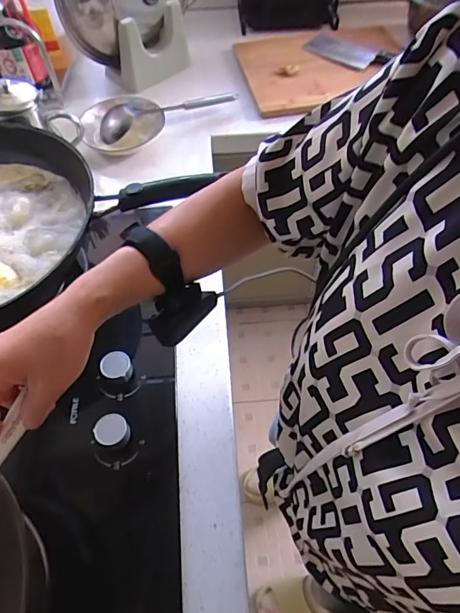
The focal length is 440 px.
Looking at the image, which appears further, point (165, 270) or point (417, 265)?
point (165, 270)

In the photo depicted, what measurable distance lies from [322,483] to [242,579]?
0.746ft

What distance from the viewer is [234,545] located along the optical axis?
1.652ft

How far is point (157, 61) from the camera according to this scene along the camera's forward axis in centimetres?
100.0

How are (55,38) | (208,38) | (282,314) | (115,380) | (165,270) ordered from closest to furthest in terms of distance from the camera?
(165,270), (115,380), (55,38), (208,38), (282,314)

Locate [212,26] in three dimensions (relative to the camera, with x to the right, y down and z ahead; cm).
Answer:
(-4.5, -72.9, 114.2)

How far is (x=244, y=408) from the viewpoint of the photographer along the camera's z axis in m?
1.364

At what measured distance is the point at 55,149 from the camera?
0.640 m

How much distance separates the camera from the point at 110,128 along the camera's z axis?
863mm

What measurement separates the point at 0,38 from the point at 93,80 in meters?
0.192

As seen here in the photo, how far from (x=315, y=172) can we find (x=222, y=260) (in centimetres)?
13.1

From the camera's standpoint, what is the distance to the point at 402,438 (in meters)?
0.259

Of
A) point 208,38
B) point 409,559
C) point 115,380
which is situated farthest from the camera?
point 208,38

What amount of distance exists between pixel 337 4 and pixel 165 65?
0.453 meters

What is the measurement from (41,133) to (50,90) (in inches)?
14.72

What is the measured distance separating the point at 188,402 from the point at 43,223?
0.320 metres

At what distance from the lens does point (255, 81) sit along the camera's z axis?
94.9cm

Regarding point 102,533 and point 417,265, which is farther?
point 102,533

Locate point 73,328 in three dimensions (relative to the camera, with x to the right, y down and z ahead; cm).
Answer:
(-12.2, 1.7, 34.1)

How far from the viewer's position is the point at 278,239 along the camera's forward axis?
0.391 m

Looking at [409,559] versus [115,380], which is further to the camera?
[115,380]

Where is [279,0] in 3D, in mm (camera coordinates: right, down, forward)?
(122, -753, 1077)

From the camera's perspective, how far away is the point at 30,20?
0.920 metres
